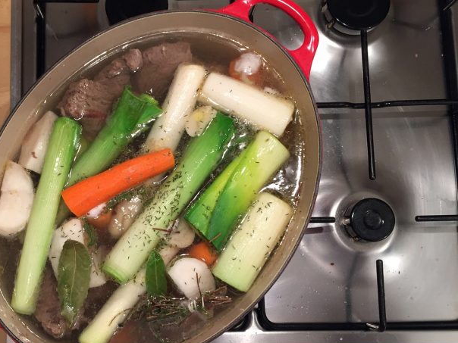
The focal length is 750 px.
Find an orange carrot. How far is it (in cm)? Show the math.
Location: (116, 181)
Endpoints: (66, 204), (173, 154)
Size in pixels = √((173 − 66)² + (204 − 154)²) = 118 px
Actual size ≈ 10.4 cm
Depth = focal length × actual size / size in pixels = 750 × 10.4 / 118 = 66.1 cm
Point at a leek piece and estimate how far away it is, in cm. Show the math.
Location: (45, 214)
Endpoints: (19, 313), (67, 117)
Size in pixels = √((67 − 19)² + (313 − 117)²) = 202 px
Actual size ≈ 17.7 cm
Depth = focal length × actual size / size in pixels = 750 × 17.7 / 202 = 65.7 cm
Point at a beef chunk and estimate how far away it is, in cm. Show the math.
Location: (98, 92)
Endpoints: (74, 118), (139, 51)
Size in pixels = √((139 − 74)² + (118 − 51)²) = 93 px
Actual size ≈ 8.5 cm
Depth = focal length × actual size / size in pixels = 750 × 8.5 / 93 = 68.5 cm
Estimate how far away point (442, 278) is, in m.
0.699
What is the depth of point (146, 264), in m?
0.654
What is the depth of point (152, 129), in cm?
67.9
